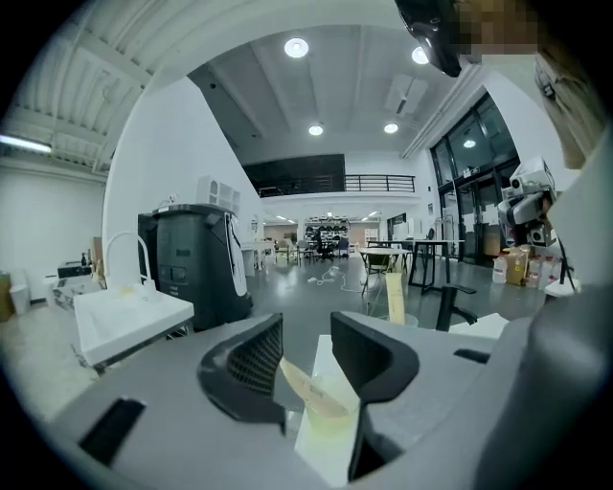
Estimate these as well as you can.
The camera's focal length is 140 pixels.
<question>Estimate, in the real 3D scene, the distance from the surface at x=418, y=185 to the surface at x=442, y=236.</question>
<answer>2.64 meters</answer>
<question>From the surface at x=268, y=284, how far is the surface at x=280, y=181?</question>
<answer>5.93 meters</answer>
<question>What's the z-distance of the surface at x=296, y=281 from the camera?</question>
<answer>2.74 meters</answer>
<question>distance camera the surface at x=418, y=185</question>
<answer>5.44 meters</answer>
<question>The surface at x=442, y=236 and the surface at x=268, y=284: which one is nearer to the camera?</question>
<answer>the surface at x=268, y=284</answer>
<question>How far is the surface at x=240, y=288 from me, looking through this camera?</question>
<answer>1.27 meters</answer>
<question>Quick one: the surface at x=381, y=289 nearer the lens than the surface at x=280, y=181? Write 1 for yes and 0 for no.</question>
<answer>1</answer>
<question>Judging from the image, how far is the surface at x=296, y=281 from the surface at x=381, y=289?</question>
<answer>1.53 meters</answer>
